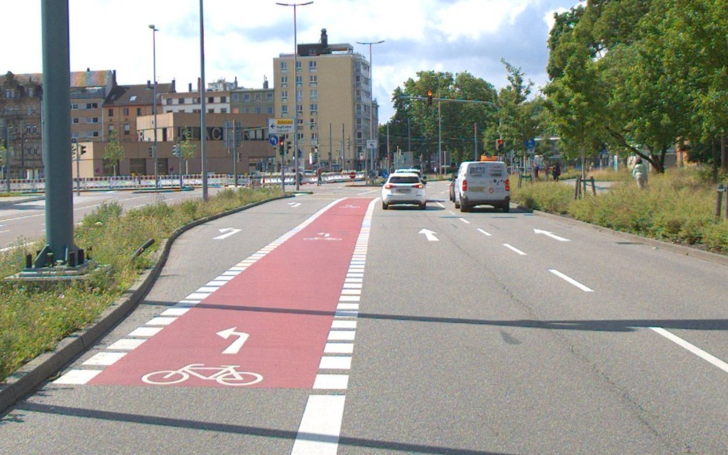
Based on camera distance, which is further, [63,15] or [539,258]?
[539,258]

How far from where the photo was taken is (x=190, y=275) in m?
14.7

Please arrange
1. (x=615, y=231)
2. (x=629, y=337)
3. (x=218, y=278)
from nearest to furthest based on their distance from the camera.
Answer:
(x=629, y=337) → (x=218, y=278) → (x=615, y=231)

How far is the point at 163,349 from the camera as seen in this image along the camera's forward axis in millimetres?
8628

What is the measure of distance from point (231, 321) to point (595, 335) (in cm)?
356

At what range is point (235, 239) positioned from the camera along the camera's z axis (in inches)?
904

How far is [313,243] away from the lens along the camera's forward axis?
21.6 m

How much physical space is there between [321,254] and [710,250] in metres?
6.97

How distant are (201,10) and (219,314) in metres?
28.7

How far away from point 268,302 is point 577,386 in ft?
17.2

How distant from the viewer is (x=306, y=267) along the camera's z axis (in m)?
16.0

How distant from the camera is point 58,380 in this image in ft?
23.9

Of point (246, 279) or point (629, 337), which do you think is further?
point (246, 279)

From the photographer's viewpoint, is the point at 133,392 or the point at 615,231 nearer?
the point at 133,392

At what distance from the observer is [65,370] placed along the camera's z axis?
7599mm

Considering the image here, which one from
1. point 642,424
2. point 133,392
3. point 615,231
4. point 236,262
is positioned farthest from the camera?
point 615,231

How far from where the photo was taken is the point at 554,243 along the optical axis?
21740 mm

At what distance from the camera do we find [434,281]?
14131mm

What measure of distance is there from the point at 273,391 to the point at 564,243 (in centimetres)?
1553

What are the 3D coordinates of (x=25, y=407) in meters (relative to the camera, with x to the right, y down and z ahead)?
(-2.16, 1.10, 6.43)

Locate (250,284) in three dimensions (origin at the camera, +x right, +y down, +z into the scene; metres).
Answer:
(-1.52, 0.73, 13.47)

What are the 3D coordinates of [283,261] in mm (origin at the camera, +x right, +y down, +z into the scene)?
(-1376, 547, 17137)

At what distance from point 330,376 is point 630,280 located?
7788 millimetres
